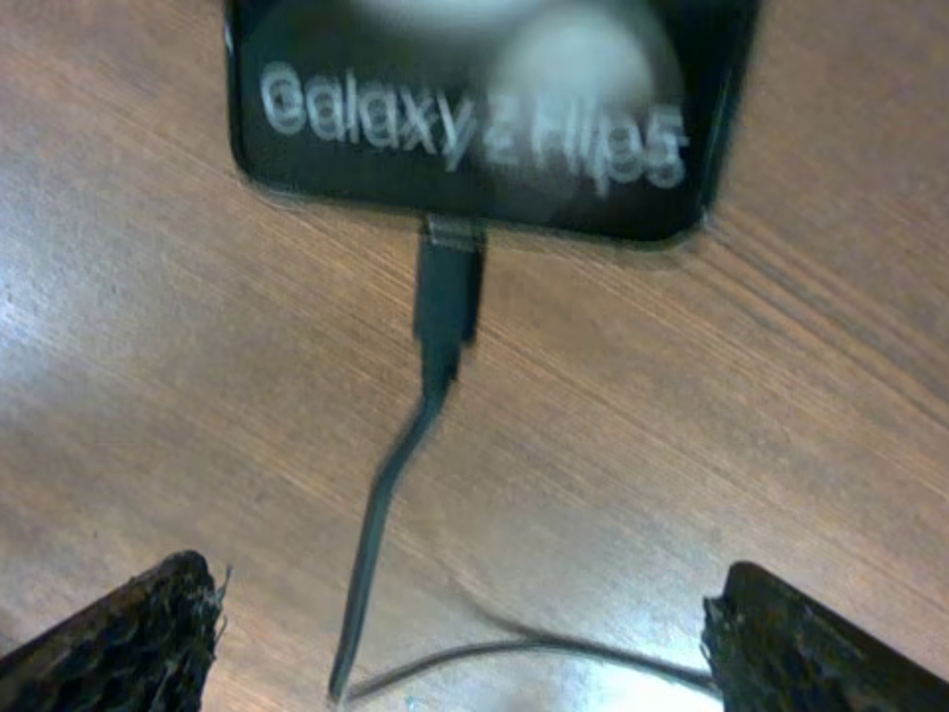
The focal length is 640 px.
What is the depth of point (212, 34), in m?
0.285
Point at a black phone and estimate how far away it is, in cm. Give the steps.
Position in the image: (513, 111)
Edges: (230, 122), (730, 122)
Size in pixels = 730 − 230 = 500 px
True size ≈ 6.8 cm
Depth = focal length × true size / size in pixels = 640 × 6.8 / 500 = 8.7 cm
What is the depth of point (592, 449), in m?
0.292
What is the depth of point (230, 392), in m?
0.290
